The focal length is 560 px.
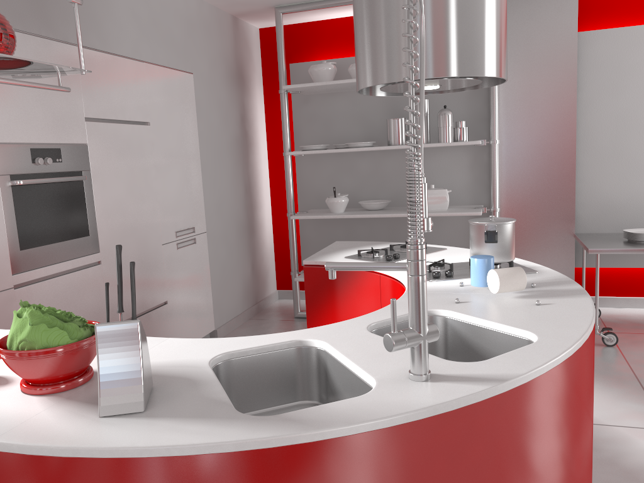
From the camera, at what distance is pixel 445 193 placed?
4.25 meters

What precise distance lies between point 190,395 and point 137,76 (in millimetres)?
2752

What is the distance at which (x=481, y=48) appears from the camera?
2148mm

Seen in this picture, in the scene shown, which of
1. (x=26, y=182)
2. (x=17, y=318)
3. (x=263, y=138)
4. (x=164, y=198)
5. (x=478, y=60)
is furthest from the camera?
(x=263, y=138)

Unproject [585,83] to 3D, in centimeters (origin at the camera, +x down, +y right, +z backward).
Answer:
(-120, 200, -422)

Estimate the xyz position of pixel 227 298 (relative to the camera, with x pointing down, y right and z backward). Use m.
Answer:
(0.47, -0.77, -4.56)

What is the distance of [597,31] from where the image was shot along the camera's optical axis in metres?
4.14

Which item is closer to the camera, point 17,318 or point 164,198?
point 17,318

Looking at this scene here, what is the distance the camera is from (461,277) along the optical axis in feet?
7.11

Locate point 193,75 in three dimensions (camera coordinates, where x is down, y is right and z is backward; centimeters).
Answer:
(-121, -94, -408)

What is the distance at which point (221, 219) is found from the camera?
4480mm

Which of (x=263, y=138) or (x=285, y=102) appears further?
(x=263, y=138)

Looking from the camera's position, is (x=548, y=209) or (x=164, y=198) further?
(x=548, y=209)

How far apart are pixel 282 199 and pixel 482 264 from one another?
3.65 meters

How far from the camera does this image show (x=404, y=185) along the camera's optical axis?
475 cm

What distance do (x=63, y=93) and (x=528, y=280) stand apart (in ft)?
7.89

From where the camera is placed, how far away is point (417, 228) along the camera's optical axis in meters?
1.18

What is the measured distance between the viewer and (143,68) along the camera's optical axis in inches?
138

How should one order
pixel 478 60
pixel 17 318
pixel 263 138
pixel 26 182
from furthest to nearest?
pixel 263 138 > pixel 26 182 > pixel 478 60 > pixel 17 318

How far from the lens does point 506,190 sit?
4.44 m

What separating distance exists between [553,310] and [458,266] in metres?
0.70

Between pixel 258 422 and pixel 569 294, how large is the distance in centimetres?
124

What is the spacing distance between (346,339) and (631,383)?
2.46 meters
